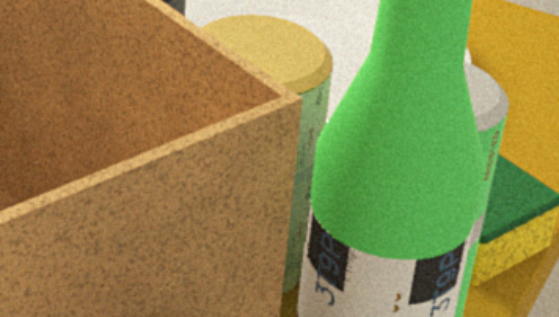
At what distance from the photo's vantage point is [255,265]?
1.364 ft

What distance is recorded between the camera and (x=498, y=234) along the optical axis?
559 mm

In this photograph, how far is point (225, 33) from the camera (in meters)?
0.510

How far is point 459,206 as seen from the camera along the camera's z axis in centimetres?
40.3

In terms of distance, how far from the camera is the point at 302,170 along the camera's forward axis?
1.679ft

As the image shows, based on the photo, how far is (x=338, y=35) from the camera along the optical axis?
29.59 inches

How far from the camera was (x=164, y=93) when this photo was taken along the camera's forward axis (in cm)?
44.3
